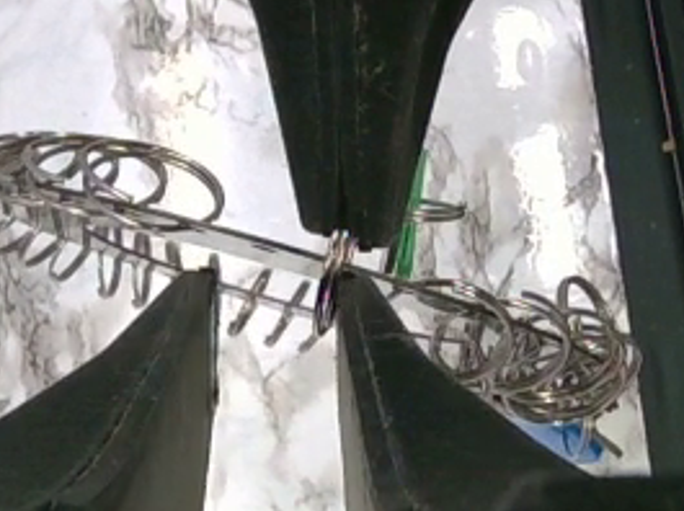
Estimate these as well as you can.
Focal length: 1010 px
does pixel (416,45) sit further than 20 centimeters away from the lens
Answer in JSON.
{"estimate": false}
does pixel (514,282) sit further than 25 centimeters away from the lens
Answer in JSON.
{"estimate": true}
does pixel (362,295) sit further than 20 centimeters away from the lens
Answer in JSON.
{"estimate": false}
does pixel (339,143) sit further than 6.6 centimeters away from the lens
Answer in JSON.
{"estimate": true}
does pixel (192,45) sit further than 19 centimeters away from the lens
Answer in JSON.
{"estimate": true}
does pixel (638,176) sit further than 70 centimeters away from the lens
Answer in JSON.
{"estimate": false}
